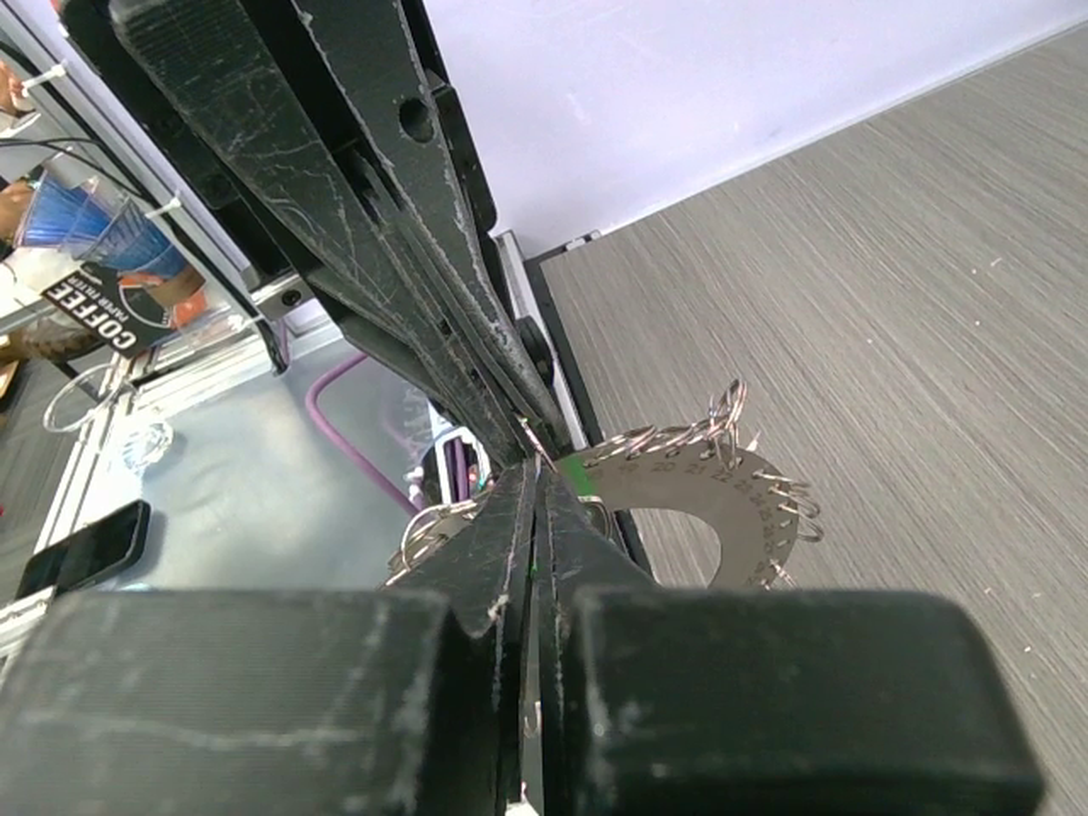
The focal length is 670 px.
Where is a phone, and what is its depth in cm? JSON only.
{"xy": [77, 548], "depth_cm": 64.2}
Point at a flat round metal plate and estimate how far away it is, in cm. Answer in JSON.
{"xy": [723, 500], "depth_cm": 18.5}
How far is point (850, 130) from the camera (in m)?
0.68
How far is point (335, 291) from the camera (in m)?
0.17
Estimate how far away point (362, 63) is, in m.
0.14
